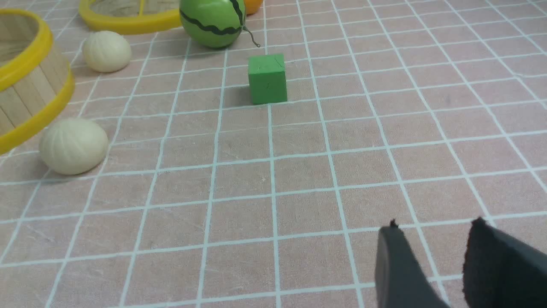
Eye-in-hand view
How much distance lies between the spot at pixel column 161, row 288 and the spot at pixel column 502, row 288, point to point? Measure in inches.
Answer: 8.2 inches.
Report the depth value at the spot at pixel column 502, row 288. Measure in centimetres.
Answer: 8.8 centimetres.
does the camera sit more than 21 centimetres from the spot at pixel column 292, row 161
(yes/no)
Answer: Yes.
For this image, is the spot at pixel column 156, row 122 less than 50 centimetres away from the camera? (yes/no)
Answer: Yes.
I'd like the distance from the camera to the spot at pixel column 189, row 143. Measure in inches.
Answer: 13.7 inches.
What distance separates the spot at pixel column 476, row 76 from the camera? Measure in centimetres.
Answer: 38.5 centimetres.
